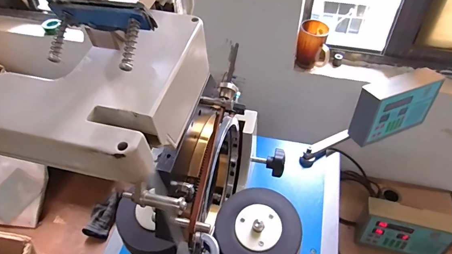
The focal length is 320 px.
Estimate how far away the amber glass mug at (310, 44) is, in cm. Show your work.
Edges: (317, 20), (301, 68)
Physical size ≈ 14.4 cm
Size in the image = √((317 - 301)² + (68 - 20)²) = 51 px
Distance from the camera = focal length · physical size / size in the image = 320 · 14.4 / 51 = 90.4 cm
